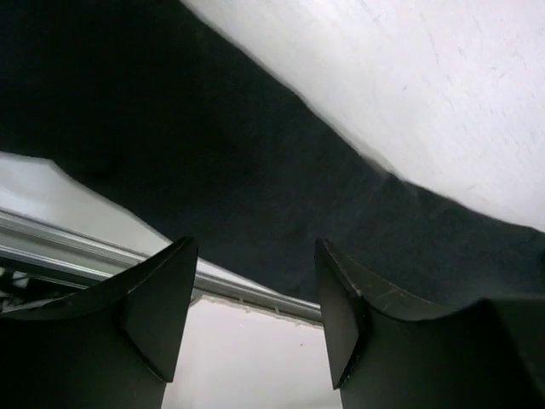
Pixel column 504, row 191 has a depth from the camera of 0.266 meters.
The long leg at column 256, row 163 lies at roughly 0.205 meters from the camera.
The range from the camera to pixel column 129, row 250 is 0.258 meters.
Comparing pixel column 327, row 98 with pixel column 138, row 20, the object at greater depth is pixel column 327, row 98.
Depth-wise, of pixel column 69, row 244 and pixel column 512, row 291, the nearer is pixel column 69, row 244.
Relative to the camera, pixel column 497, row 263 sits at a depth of 0.358 meters.
